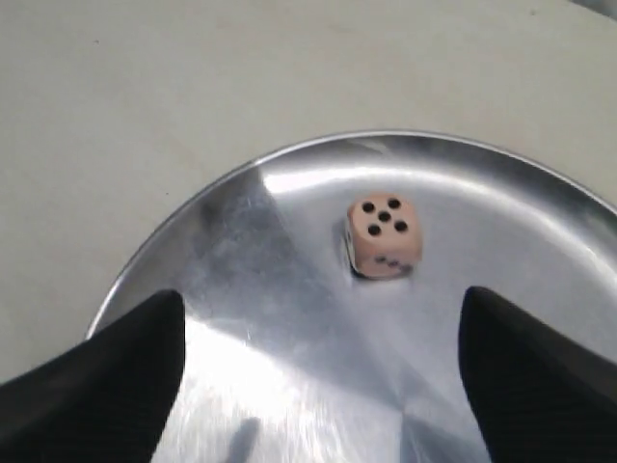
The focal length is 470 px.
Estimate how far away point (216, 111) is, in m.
0.286
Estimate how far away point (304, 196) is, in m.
0.242
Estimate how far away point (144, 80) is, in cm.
30.3
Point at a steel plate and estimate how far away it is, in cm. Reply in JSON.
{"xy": [318, 364], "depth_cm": 20.1}
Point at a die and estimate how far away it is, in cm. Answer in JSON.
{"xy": [382, 231], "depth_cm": 19.9}
